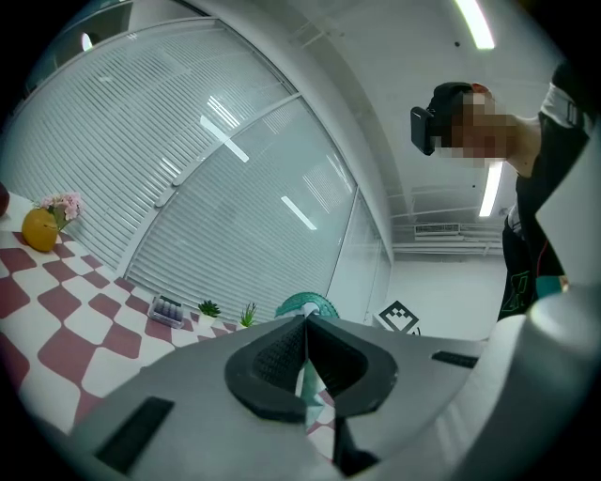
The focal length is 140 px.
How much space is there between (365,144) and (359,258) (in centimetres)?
167.2

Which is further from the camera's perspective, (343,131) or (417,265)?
(417,265)

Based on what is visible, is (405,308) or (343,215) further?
(343,215)

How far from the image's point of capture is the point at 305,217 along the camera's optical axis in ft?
2.93

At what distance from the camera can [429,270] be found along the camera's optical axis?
2250 mm

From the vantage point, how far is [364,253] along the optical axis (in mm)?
1581

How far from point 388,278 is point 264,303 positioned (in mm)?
2688

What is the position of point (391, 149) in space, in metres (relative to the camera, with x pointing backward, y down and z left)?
(-1.693, -1.381, -1.333)

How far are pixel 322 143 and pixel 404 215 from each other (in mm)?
2387

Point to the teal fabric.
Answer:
(306, 299)

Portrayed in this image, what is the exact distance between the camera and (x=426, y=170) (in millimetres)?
1640

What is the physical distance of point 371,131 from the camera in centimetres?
161.6

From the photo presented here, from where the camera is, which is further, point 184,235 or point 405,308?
point 184,235

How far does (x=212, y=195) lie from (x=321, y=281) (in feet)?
2.78

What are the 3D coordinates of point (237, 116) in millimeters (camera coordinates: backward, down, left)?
(-542, -635, 328)

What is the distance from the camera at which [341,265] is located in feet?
3.85

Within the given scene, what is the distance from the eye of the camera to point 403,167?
1.81 meters

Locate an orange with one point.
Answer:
[39,230]

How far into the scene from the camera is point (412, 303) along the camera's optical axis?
2124mm
